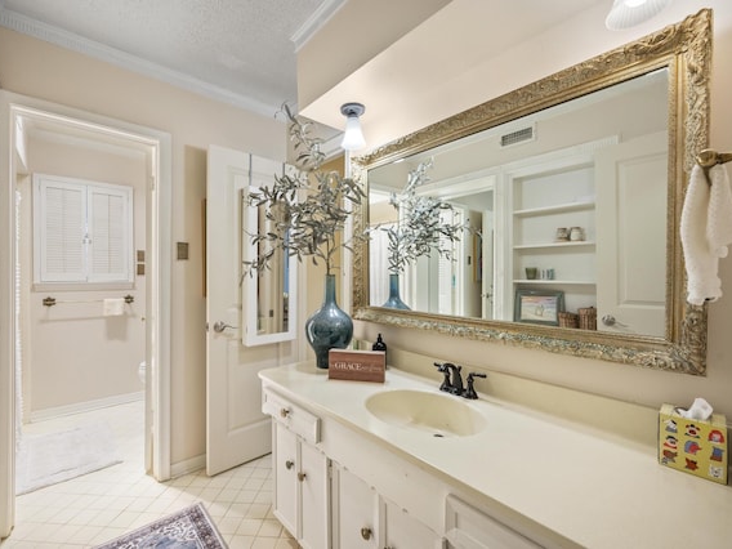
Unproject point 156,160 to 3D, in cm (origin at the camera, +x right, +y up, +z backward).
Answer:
(-125, 68, -203)

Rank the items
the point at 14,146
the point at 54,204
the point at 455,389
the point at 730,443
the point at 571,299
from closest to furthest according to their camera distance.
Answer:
1. the point at 730,443
2. the point at 571,299
3. the point at 455,389
4. the point at 14,146
5. the point at 54,204

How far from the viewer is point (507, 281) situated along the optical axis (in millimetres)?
1287

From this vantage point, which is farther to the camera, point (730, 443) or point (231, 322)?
point (231, 322)

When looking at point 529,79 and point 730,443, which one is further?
point 529,79

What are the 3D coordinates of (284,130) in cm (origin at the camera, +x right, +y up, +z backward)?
(-63, 110, -263)

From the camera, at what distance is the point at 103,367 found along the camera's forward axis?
3.17 m

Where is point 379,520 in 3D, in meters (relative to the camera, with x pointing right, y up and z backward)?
(0.04, -0.74, -1.04)

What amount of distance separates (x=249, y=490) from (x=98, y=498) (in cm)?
84

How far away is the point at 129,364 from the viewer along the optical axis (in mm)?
3315

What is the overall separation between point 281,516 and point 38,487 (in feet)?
5.28

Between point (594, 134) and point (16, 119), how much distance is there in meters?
2.45

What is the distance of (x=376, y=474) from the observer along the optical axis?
102 centimetres

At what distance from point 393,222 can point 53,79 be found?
1.86 m

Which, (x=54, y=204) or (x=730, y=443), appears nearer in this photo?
(x=730, y=443)

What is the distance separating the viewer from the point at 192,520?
1748 mm

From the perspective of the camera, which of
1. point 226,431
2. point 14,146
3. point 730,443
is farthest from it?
point 226,431

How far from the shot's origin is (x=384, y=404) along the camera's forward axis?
1343 millimetres

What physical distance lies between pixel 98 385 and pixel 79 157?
6.87 feet

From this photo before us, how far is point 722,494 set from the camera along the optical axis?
0.75m

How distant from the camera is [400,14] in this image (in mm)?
1208

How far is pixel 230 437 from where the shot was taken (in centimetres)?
222

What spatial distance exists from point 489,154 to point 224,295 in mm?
1729
